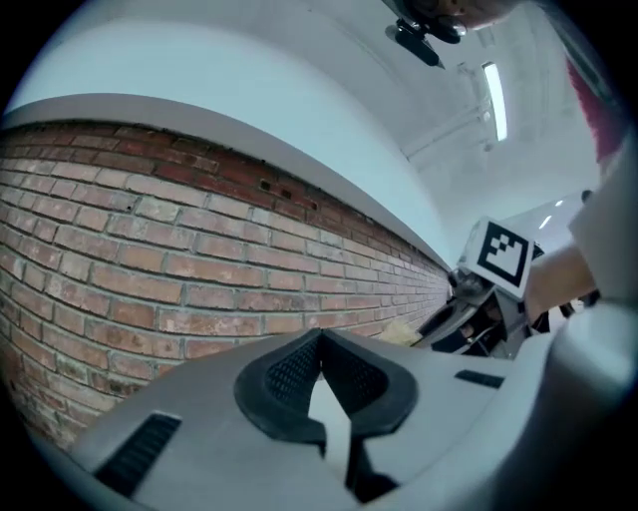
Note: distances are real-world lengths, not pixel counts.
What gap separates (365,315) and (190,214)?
697 millimetres

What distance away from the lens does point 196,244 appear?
0.301 meters

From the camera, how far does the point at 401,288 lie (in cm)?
88.4

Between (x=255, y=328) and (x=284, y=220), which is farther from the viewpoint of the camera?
(x=284, y=220)

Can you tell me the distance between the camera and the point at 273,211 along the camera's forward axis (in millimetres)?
454

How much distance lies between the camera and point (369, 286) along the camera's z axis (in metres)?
0.667

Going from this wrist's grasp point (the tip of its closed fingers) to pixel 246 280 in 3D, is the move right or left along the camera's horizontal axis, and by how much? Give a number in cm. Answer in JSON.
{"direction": "left", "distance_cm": 19.0}

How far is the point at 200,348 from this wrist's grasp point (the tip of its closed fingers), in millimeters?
337

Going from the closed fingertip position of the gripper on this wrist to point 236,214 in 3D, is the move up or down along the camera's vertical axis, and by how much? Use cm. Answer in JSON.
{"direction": "up", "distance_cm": 16.7}

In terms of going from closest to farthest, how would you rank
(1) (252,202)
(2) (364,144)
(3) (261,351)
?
(3) (261,351), (1) (252,202), (2) (364,144)

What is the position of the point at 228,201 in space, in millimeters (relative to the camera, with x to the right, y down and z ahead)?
(-252, -151, 372)

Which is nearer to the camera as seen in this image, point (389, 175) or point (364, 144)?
point (364, 144)

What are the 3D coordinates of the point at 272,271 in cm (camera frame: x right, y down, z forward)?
(-12.8, 4.7, 40.5)

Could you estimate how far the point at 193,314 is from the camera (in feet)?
0.857

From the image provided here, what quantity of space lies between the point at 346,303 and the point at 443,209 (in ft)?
11.353

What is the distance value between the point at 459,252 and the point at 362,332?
3.140m

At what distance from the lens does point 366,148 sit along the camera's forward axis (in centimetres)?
77.0

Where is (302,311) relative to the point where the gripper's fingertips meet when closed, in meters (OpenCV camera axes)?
(-0.057, 0.115, 0.320)

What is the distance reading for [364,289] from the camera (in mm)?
639

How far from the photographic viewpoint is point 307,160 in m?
0.426

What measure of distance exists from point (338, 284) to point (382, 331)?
36.6 centimetres

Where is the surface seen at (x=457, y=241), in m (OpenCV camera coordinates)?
(2.743, -0.281, 2.378)

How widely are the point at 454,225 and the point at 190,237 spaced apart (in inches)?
148.11

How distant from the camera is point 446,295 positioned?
1.989m

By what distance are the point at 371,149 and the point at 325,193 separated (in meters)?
0.552

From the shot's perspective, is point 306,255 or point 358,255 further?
point 358,255

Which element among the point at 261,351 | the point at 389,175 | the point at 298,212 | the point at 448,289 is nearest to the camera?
the point at 261,351
